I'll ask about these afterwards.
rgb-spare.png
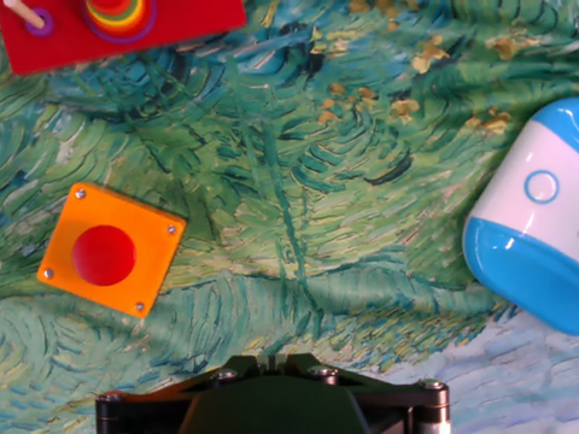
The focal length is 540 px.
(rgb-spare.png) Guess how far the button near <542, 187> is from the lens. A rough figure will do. 43 cm
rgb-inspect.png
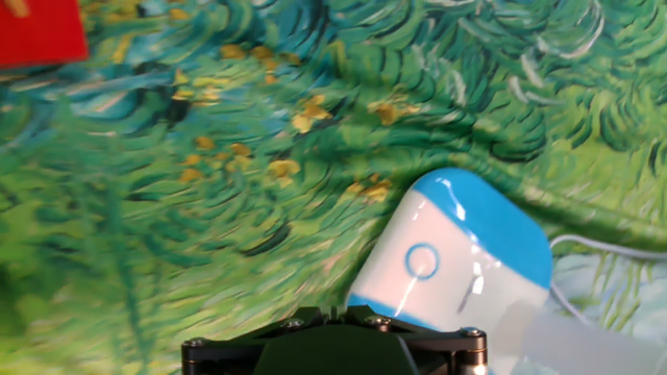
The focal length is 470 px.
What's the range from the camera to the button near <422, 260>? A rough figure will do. 35 cm
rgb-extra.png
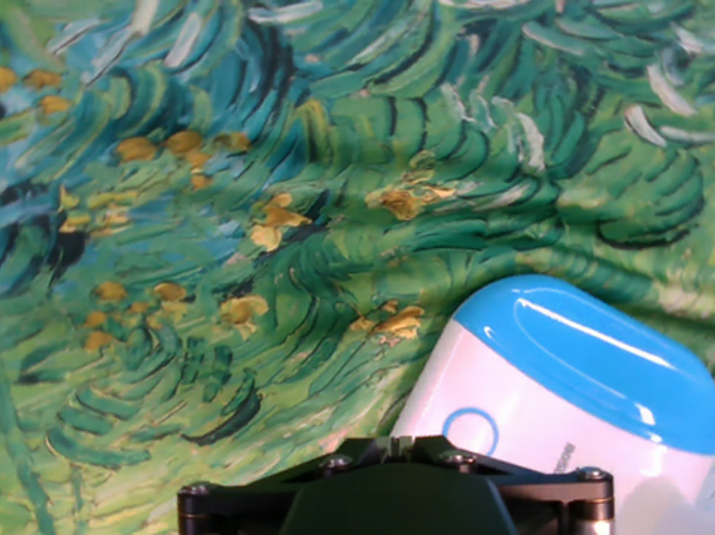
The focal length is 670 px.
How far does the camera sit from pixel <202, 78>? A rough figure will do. 32 cm
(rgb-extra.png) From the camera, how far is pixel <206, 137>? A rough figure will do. 32 cm
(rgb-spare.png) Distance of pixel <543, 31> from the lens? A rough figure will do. 45 cm
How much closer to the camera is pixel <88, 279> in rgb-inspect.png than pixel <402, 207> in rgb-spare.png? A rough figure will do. 16 cm
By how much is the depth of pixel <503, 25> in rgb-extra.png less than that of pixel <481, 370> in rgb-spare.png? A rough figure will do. 14 cm
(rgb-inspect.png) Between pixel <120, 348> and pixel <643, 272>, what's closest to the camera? pixel <120, 348>
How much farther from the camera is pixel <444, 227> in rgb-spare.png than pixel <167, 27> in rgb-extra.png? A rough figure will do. 14 cm
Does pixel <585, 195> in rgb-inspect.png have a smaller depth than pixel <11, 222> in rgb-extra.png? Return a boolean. false
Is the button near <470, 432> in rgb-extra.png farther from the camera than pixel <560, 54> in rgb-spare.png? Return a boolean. false
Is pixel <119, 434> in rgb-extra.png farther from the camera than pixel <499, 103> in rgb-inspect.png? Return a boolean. false
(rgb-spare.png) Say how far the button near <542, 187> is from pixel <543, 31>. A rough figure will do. 13 cm
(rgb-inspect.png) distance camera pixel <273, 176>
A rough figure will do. 33 cm
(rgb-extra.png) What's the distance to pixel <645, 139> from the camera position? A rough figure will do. 34 cm
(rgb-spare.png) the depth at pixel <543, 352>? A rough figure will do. 47 cm
